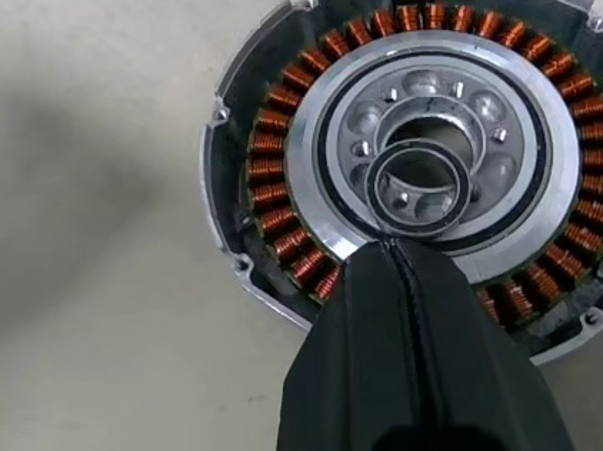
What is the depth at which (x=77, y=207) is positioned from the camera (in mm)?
150

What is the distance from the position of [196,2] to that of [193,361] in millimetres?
104

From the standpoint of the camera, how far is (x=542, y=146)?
112mm

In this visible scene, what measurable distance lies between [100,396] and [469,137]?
10.1 cm

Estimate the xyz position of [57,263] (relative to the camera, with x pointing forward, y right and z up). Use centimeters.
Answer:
(14.6, -6.1, -0.9)

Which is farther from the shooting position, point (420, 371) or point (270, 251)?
point (270, 251)

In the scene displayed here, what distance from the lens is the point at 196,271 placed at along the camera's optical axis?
0.140 m

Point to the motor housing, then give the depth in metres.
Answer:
[445, 160], 0.111 metres

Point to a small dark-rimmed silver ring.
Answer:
[427, 186]

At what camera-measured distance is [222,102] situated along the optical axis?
0.401 ft

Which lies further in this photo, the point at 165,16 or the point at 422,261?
the point at 165,16

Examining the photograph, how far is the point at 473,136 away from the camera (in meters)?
0.117

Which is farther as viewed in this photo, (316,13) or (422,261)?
(316,13)

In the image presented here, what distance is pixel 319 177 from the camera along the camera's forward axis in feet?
0.386

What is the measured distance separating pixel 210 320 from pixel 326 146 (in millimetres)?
50

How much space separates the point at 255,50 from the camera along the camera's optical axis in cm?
12.6

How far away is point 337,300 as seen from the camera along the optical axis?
0.078 metres

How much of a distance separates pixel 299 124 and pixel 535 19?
0.059m

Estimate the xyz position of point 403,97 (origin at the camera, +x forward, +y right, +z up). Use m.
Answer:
(0.120, 0.022, 0.028)
